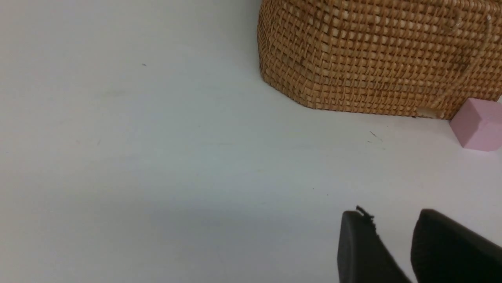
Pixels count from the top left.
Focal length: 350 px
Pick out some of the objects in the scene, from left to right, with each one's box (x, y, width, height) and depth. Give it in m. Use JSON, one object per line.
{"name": "brown wicker basket", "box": [258, 0, 244, 119], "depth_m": 0.301}
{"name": "pink box", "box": [450, 98, 52, 53], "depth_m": 0.320}

